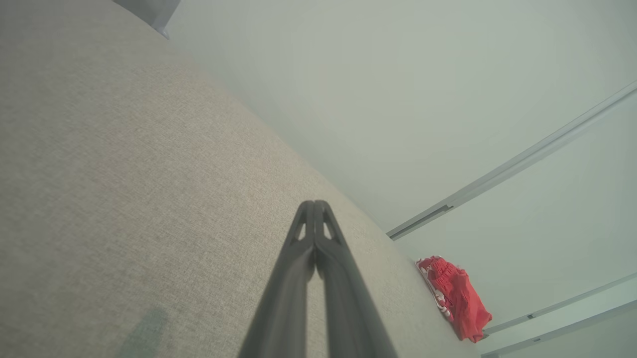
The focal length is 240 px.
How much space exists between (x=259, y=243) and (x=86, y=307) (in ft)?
0.421

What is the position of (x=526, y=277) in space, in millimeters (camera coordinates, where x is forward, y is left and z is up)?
(1085, -957, -400)

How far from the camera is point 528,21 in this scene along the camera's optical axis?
0.540 m

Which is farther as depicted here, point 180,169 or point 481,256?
point 481,256

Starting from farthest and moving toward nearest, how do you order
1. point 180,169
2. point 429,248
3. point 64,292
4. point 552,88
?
point 429,248 > point 552,88 > point 180,169 > point 64,292

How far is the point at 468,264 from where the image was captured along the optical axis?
1.054 meters

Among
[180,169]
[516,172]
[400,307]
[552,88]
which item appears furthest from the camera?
[516,172]

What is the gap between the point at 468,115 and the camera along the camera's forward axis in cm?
69.3

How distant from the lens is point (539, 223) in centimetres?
91.0

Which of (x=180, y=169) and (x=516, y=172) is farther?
(x=516, y=172)

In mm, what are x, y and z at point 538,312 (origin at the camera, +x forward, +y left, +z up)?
(1237, -1168, -647)

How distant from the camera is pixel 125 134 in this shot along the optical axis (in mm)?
192

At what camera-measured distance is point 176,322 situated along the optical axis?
0.481 feet

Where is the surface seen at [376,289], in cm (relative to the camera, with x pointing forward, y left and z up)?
(34.5, -8.2, -14.0)

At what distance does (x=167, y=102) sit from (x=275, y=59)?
17.97 inches

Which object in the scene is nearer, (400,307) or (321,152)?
(400,307)

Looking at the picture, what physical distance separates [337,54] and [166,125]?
519 millimetres

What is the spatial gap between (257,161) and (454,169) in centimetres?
71.9

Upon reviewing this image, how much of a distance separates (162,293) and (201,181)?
0.103 meters

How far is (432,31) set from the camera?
1.898ft

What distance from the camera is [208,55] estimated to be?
63.1 centimetres

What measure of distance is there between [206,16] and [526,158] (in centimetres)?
100.7

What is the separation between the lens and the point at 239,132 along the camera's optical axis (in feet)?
1.071
